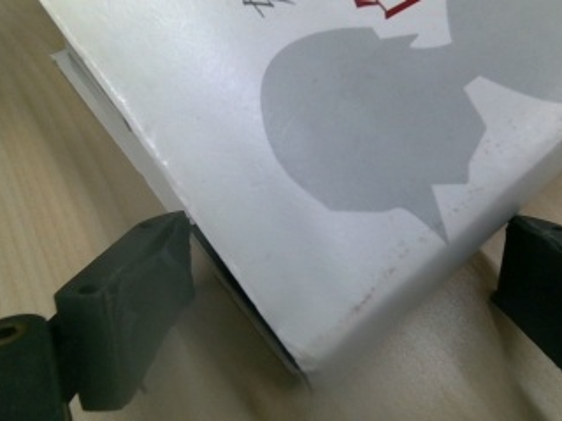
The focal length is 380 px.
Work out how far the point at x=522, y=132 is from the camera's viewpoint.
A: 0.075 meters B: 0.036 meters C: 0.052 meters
A
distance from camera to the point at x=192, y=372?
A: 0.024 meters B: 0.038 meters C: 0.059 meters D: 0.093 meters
D
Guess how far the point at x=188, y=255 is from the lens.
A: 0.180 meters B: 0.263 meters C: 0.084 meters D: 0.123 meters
C
